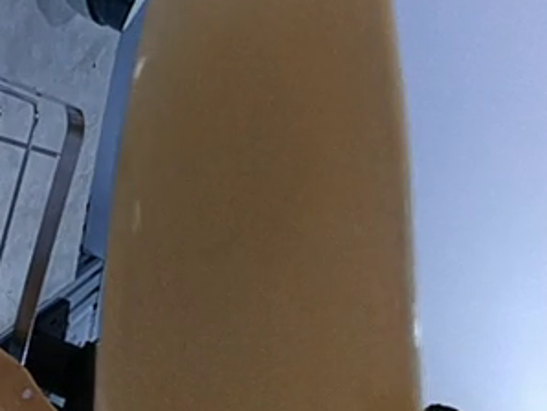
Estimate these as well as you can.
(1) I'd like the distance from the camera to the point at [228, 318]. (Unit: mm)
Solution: 73mm
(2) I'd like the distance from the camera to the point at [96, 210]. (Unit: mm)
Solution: 840mm
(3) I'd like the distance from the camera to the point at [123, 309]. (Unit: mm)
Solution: 79mm
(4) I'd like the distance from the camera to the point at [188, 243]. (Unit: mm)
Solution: 77mm
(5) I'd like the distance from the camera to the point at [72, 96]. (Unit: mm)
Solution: 643mm
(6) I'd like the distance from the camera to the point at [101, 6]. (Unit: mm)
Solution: 488mm
